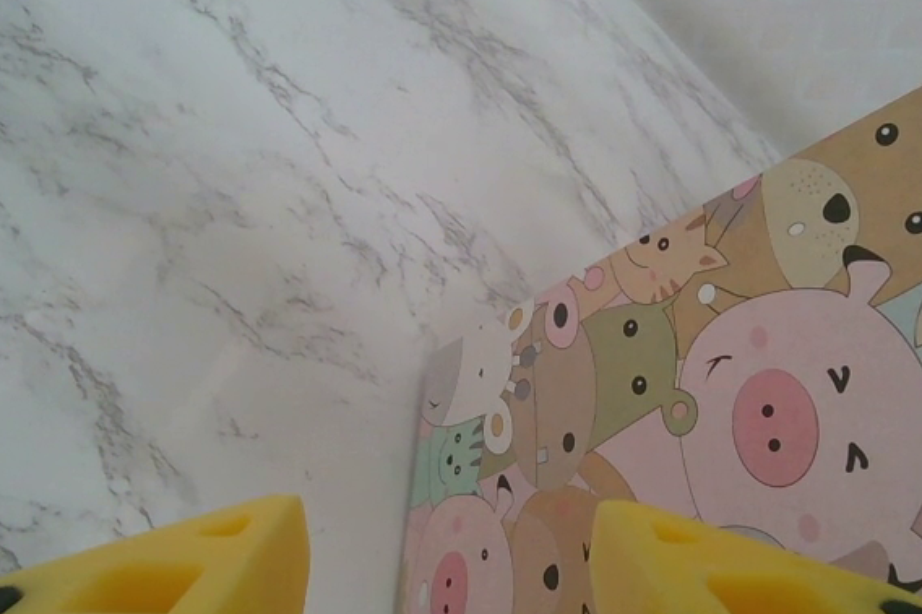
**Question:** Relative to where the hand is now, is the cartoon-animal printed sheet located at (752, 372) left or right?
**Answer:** Right, judging by the image.

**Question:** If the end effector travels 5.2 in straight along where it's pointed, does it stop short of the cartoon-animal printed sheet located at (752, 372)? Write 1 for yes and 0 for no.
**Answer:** 0

